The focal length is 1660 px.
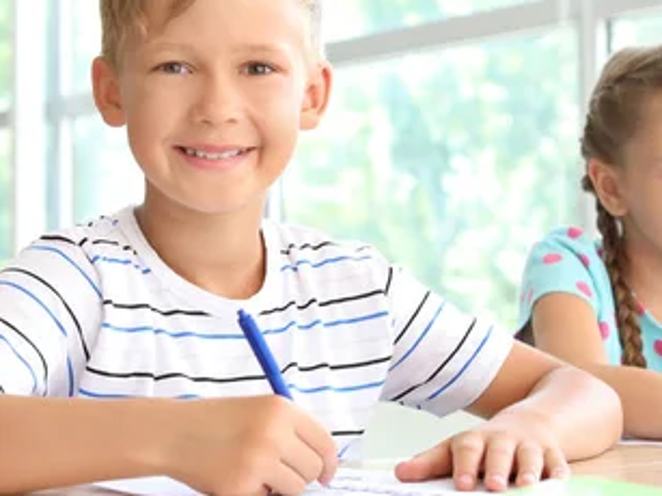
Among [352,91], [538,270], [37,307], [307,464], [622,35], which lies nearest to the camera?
[307,464]

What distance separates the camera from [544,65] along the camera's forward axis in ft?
11.5

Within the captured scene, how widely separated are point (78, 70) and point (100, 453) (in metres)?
4.62

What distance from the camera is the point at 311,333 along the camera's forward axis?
61.2 inches

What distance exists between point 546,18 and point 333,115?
887 mm

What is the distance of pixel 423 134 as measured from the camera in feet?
12.8

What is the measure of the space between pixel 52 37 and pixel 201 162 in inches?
167

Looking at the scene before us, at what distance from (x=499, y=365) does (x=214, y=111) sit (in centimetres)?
36

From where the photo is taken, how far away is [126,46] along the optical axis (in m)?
1.53

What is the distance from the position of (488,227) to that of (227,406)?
2720 mm

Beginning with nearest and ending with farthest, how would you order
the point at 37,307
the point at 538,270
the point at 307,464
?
the point at 307,464, the point at 37,307, the point at 538,270

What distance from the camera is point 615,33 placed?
10.9ft

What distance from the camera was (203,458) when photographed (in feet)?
3.31

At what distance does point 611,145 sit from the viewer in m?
2.07

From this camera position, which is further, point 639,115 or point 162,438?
point 639,115

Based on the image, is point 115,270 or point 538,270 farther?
point 538,270

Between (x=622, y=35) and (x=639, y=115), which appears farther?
(x=622, y=35)

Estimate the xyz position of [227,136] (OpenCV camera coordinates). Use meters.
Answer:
(-0.09, -0.10, 1.49)

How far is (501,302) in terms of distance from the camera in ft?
12.1

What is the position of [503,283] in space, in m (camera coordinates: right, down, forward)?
(0.38, 0.08, 3.70)

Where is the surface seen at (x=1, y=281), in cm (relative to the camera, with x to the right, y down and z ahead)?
(-28, 3, 143)

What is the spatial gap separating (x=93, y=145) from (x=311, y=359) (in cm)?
399

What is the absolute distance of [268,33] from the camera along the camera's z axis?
1.50 meters
